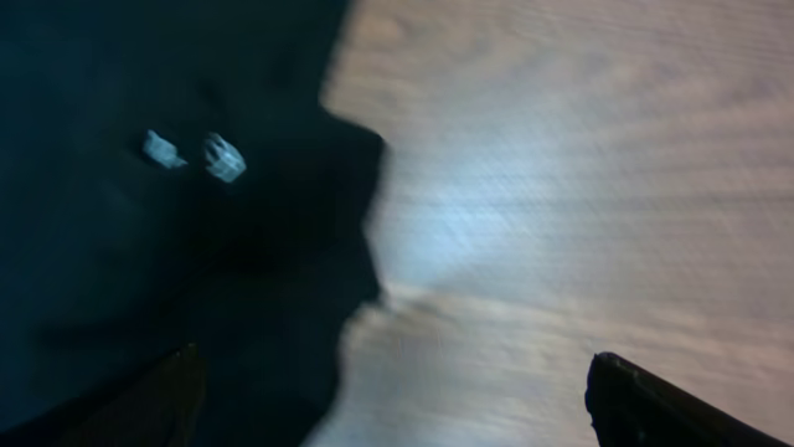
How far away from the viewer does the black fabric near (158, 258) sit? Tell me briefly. Estimated at 17.3 centimetres.
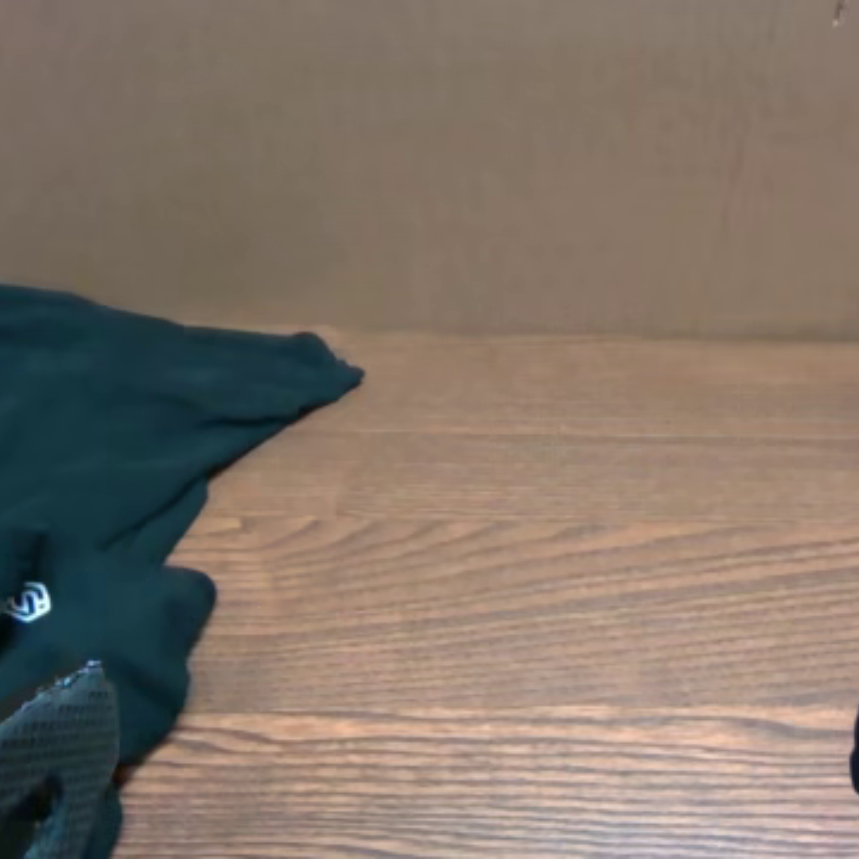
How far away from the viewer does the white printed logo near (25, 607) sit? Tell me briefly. Estimated at 30.5 centimetres.
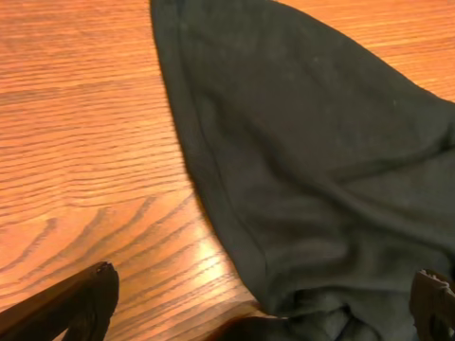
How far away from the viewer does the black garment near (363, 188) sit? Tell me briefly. Estimated at 23.8 centimetres.
